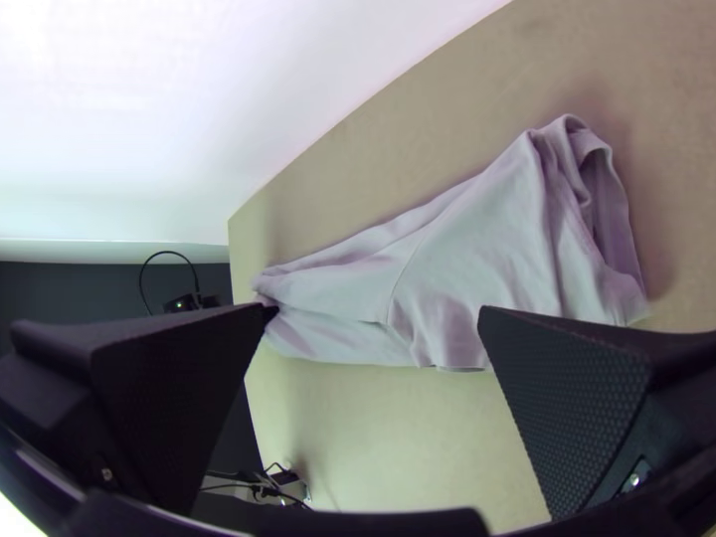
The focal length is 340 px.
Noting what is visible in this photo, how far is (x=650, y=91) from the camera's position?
0.15 metres

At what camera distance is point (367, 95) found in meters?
0.42

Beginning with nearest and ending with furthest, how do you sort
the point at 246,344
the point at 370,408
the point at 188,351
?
the point at 188,351 < the point at 246,344 < the point at 370,408

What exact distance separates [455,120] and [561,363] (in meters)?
0.29

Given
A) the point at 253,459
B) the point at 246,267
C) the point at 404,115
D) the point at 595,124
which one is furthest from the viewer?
the point at 253,459

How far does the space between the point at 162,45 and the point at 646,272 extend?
1.618 feet

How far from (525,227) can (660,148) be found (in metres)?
0.12

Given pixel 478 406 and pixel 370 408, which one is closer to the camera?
pixel 478 406

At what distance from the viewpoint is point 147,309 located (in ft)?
5.22

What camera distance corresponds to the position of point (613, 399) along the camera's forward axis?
0.150ft

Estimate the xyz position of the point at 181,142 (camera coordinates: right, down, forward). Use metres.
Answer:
(-0.299, -0.201, 0.490)

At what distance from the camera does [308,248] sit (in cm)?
53.8

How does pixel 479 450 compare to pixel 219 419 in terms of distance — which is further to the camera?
pixel 479 450

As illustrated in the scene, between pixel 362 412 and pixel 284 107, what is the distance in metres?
0.44

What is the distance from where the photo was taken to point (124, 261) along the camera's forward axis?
58.50 inches

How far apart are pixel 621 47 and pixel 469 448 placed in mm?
389

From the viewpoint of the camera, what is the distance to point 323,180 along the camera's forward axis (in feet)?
1.62

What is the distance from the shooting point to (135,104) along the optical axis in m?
0.36

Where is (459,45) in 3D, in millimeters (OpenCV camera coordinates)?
(102, -222, 278)

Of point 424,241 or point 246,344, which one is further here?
point 424,241

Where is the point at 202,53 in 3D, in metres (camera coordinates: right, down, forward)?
(-0.180, -0.235, 0.299)

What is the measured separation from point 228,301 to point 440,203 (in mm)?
1776

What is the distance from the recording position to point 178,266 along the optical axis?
5.687 ft
